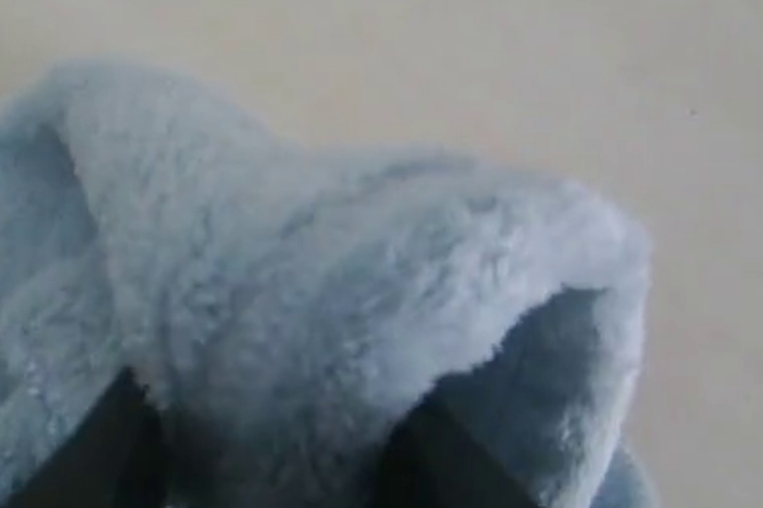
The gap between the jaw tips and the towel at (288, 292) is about 2.8 centimeters.
